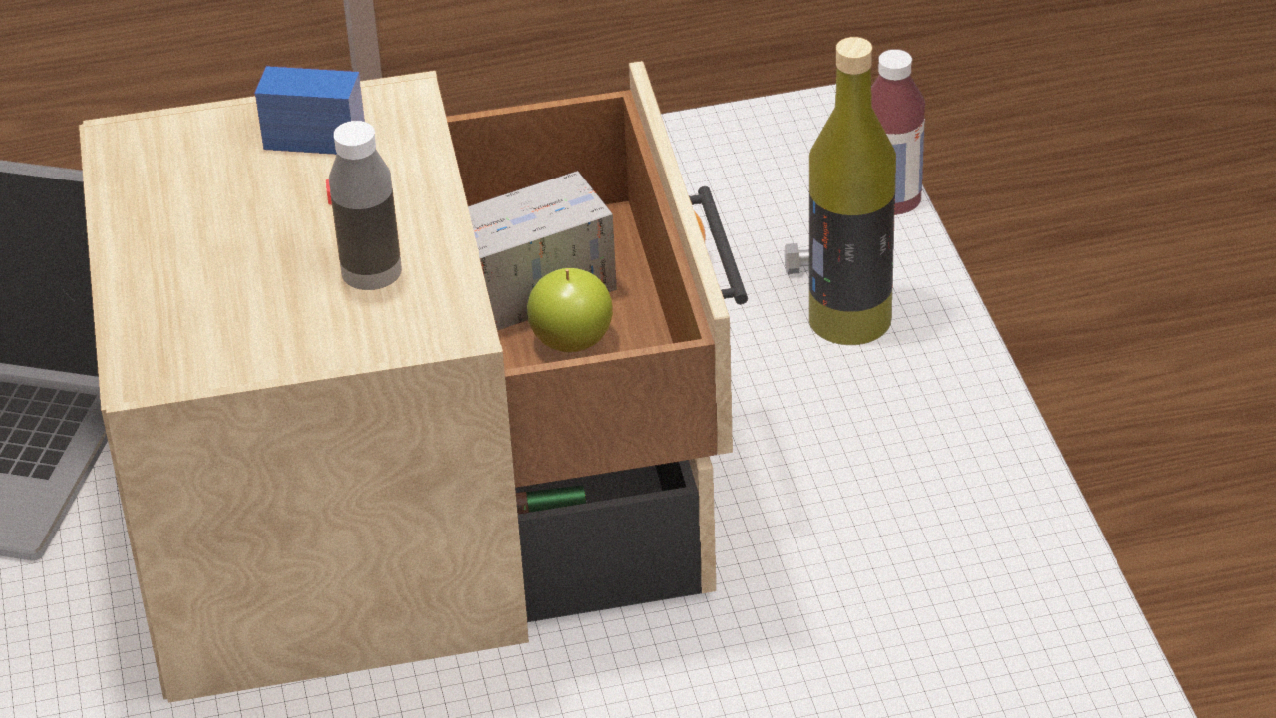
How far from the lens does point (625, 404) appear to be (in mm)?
2211

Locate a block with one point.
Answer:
[306, 108]

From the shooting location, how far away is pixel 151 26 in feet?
15.033

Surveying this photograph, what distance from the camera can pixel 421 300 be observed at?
2183mm

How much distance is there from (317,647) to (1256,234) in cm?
215.5

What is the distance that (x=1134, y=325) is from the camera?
394.5 centimetres

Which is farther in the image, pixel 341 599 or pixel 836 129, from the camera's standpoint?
pixel 836 129

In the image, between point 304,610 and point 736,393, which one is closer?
point 304,610

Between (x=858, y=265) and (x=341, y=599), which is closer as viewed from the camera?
(x=341, y=599)

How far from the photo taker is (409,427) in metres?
2.165

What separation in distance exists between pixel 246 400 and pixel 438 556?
230mm

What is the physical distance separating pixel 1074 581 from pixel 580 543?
41.3 cm

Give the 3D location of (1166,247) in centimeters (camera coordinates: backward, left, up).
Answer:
(-406.9, -74.9, 15.7)

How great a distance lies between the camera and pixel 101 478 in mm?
2507

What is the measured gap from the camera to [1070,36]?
446.7cm

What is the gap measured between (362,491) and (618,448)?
203 millimetres

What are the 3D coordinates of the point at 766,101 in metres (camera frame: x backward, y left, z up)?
(-2.889, -0.129, 0.259)

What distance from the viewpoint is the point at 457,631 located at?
7.599 ft
